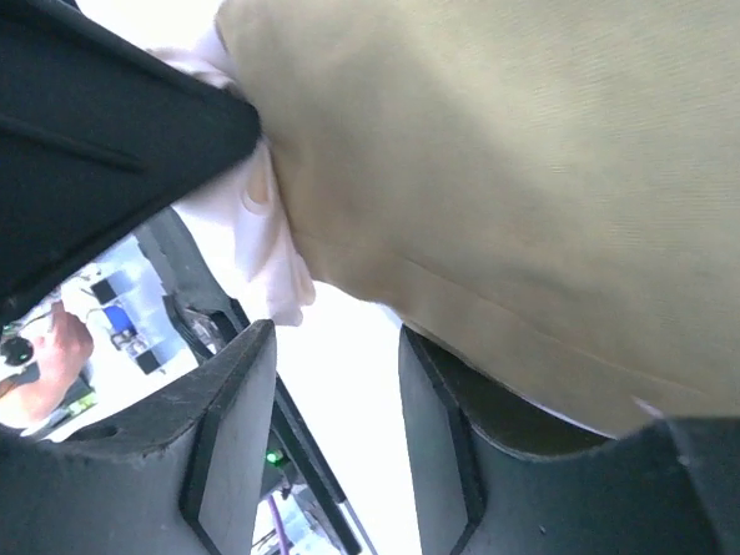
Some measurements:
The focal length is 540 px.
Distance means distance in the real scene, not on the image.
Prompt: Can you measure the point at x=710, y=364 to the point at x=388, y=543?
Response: approx. 24.9 centimetres

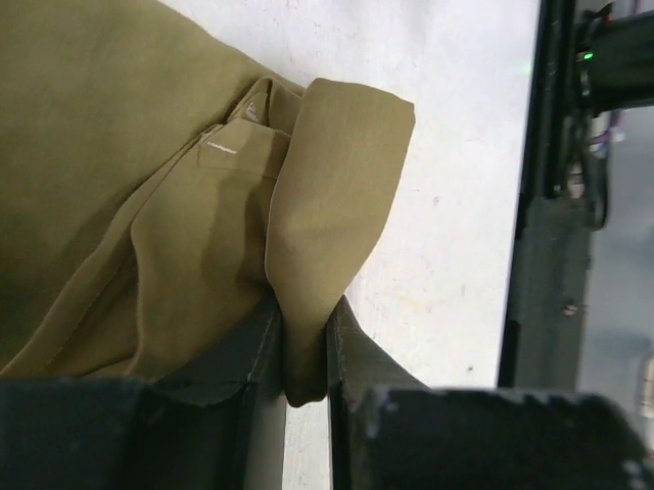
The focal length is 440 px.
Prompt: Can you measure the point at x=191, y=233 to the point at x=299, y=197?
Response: approx. 3.0 centimetres

